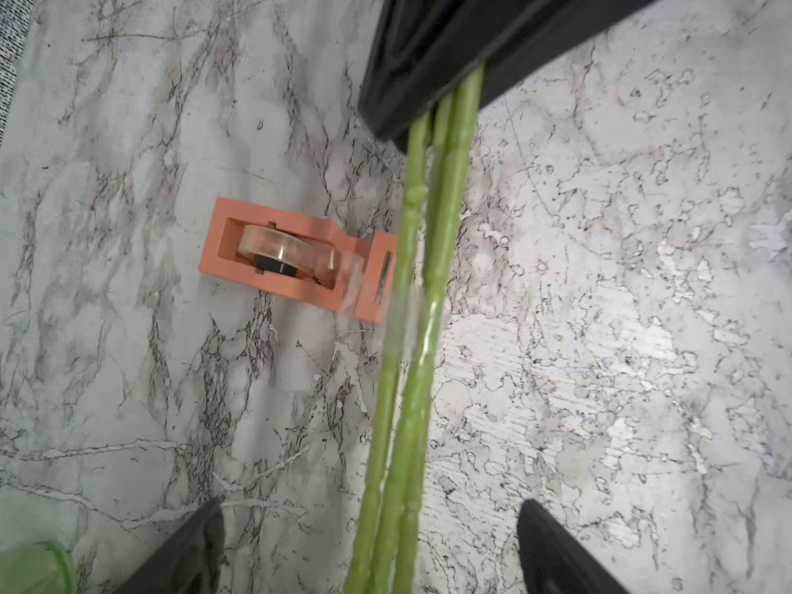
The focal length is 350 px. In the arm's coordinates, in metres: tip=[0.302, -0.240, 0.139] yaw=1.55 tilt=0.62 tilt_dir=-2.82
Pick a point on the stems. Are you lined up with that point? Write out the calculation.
Stems: at (403, 437)
Where the gripper would land if it went straight down: (362, 518)
Gap right in the image ≈ 0.013 m
Gap up in the image ≈ 0.024 m
Image right, in the arm's axes = (cos(yaw), sin(yaw)) = (cos(1.55), sin(1.55)) = (0.021, 1.000)
Image up, in the arm's axes = (-sin(yaw), cos(yaw)) = (-1.000, 0.021)
Move = gap right × image right + gap up × image up = 0.013 × (0.021, 1.000) + 0.024 × (-1.000, 0.021) = (-0.024, 0.014) m
Target = tip + move = (0.302, -0.240) + (-0.024, 0.014) = (0.278, -0.226) m
Distance to move = √((-0.024)² + 0.014²) = 0.028 m
Lined up (within 0.02 m)? 0.028 ≥ 0.02, so no
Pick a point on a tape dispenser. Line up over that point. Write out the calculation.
Tape dispenser: at (284, 254)
Where the gripper would land if it went straight down: (362, 518)
Gap right in the image ≈ -0.058 m
Gap up in the image ≈ 0.092 m
Image right, in the arm's axes = (cos(yaw), sin(yaw)) = (cos(1.55), sin(1.55)) = (0.021, 1.000)
Image up, in the arm's axes = (-sin(yaw), cos(yaw)) = (-1.000, 0.021)
Move = gap right × image right + gap up × image up = -0.058 × (0.021, 1.000) + 0.092 × (-1.000, 0.021) = (-0.093, -0.056) m
Target = tip + move = (0.302, -0.240) + (-0.093, -0.056) = (0.209, -0.296) m
Distance to move = √((-0.093)² + (-0.056)²) = 0.109 m
Lined up before moving (within 0.02 m)? 0.109 ≥ 0.02, so no
